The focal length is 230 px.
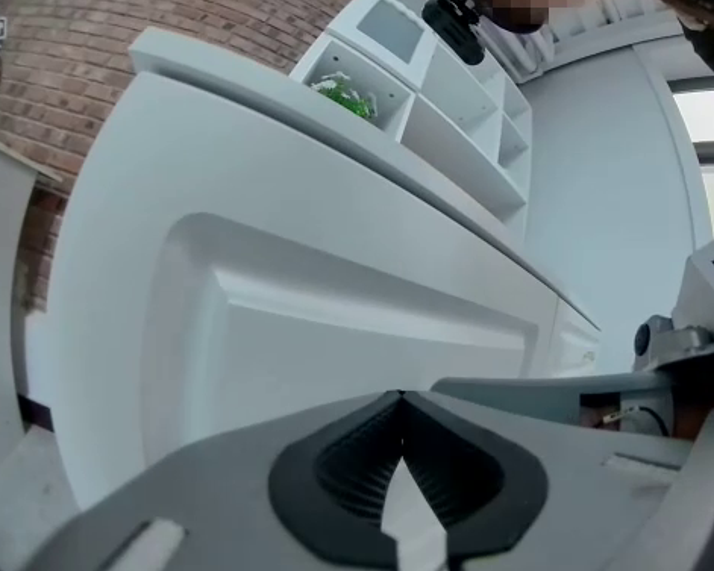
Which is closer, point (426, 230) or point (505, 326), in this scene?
point (426, 230)

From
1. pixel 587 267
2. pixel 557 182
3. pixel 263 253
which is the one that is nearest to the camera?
pixel 263 253

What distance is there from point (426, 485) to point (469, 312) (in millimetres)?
107

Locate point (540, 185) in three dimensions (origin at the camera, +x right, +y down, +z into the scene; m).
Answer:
(1.077, -0.619, 1.031)

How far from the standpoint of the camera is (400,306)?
0.129 metres

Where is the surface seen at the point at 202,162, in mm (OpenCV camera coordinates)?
(-69, -52, 86)

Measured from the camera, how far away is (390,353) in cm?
12.5

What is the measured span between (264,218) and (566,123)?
1.893 metres

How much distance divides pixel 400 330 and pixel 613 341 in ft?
3.791

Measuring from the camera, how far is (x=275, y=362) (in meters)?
0.111

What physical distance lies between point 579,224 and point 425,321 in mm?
1308

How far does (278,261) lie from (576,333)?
465 mm

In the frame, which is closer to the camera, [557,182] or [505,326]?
[505,326]

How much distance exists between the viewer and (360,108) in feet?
1.654

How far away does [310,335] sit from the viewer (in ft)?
0.377

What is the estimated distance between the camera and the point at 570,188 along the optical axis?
862 millimetres

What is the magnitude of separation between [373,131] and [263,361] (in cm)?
13.5

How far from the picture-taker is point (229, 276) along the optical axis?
0.353 ft

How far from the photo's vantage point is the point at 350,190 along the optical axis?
0.115 m

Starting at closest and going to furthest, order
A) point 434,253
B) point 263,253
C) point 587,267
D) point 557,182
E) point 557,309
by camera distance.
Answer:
point 263,253
point 434,253
point 557,309
point 587,267
point 557,182

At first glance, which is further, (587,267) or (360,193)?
(587,267)

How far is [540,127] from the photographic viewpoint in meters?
1.076

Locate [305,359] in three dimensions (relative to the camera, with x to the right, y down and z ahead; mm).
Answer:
(-27, 37, 114)
